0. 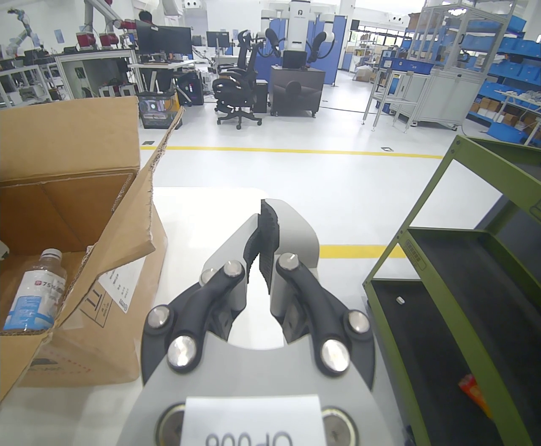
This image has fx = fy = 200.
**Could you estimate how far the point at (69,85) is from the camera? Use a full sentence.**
Along the camera's viewing axis, the point at (69,85) is 8.6 feet out.

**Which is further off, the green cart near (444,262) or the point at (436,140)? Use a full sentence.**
Depth comparison of the green cart near (444,262) and the point at (436,140): the farther is the point at (436,140).

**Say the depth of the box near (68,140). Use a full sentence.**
The image puts the box near (68,140) at a depth of 1.0 feet.

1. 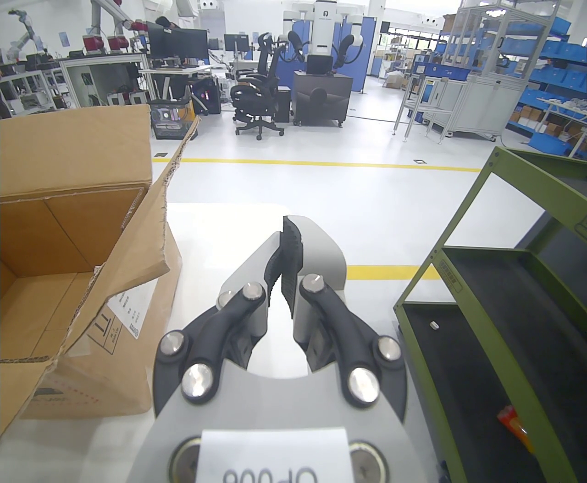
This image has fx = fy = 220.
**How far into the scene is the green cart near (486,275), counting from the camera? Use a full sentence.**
The distance from the camera to the green cart near (486,275) is 2.0 feet.

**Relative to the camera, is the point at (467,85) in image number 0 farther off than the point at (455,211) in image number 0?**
yes

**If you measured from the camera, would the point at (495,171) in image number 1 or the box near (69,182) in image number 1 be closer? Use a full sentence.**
In the comparison between the point at (495,171) in image number 1 and the box near (69,182) in image number 1, the closer to the camera is the box near (69,182) in image number 1.

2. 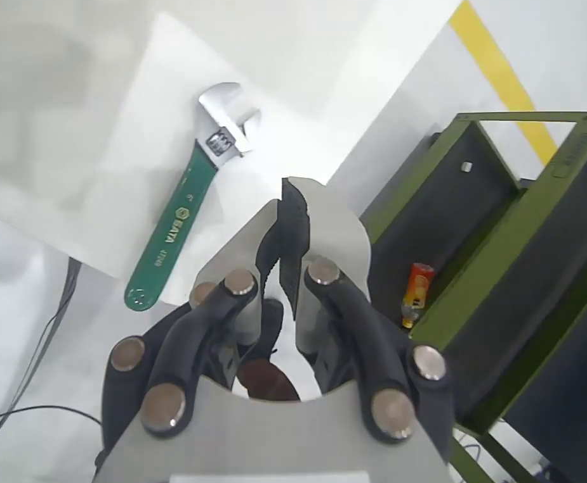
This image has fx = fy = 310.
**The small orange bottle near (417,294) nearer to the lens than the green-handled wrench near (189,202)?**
no

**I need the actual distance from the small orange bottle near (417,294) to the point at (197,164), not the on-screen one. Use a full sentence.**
distance from the small orange bottle near (417,294) to the point at (197,164) is roughly 2.9 feet

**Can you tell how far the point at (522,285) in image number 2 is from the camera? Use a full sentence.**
The camera sees the point at (522,285) in image number 2 at a depth of 2.1 feet.

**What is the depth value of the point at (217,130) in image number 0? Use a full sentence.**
From the look of it, the point at (217,130) in image number 0 is 9.0 feet from the camera.

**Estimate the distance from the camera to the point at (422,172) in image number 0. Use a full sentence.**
The estimated depth of the point at (422,172) in image number 0 from the camera is 6.6 feet.

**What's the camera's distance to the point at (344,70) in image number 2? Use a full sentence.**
In camera coordinates, the point at (344,70) in image number 2 has a depth of 0.6 feet.

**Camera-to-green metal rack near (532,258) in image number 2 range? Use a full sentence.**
From where the picture was taken, the green metal rack near (532,258) in image number 2 is about 2.0 feet away.

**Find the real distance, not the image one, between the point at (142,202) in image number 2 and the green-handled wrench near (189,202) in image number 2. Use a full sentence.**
From the point at (142,202) in image number 2 to the green-handled wrench near (189,202) in image number 2 it is 0.1 feet.

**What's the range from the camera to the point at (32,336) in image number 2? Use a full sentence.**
The depth of the point at (32,336) in image number 2 is 1.6 feet.

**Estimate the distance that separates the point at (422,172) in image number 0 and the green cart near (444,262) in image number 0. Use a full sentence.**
The green cart near (444,262) in image number 0 lies at a distance from the point at (422,172) in image number 0 of about 6.3 feet.

